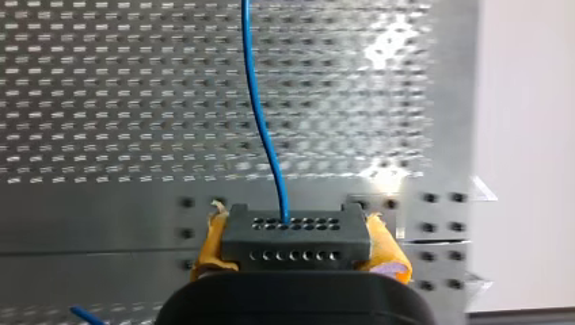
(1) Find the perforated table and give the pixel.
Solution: 102,102
